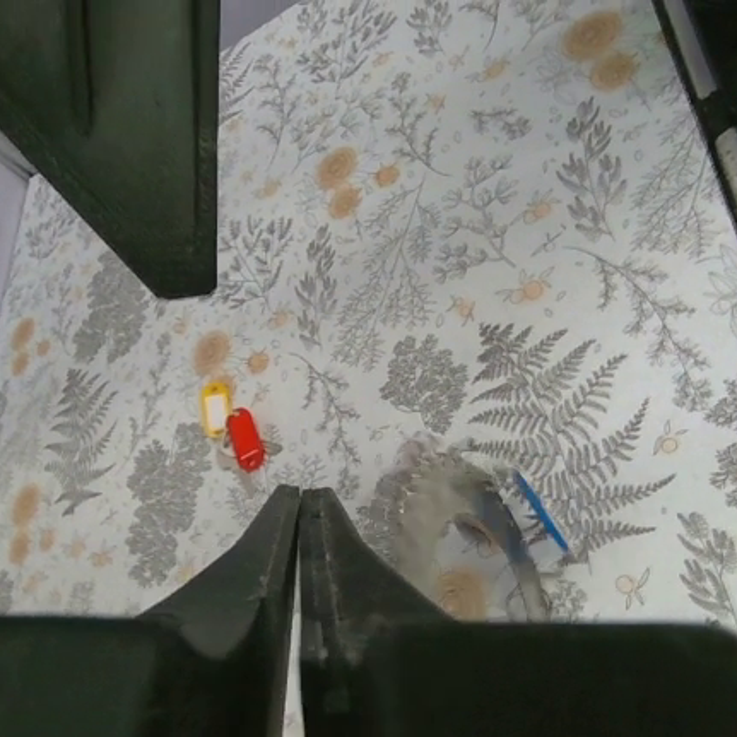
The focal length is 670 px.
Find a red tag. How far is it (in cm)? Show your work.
Location: (248, 448)
Endpoints: (235, 409), (255, 469)
Apparent size = sqrt((255 - 235)^2 + (469 - 409)^2) = 63 px
True size: about 4.7 cm
Distance from the camera = focal length * true size / apparent size = 670 * 4.7 / 63 = 50.0 cm
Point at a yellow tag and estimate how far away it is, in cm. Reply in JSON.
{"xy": [214, 394], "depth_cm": 51.7}
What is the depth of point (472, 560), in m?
0.37
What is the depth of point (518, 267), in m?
0.41
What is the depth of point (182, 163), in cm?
12.0
